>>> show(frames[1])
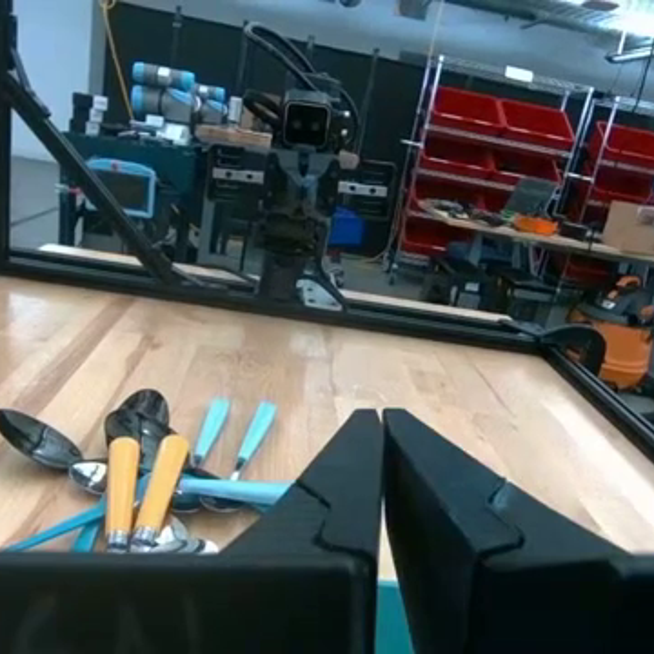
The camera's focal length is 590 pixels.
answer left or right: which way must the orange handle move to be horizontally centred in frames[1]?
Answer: Right.
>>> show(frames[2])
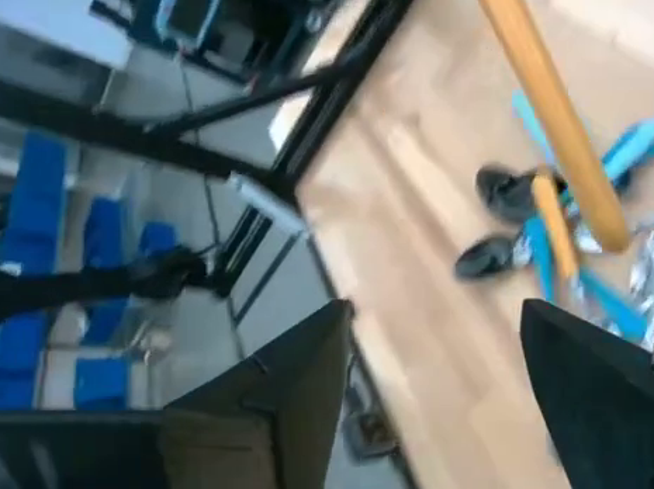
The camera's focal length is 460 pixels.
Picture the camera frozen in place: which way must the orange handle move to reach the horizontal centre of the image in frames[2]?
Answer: Left.
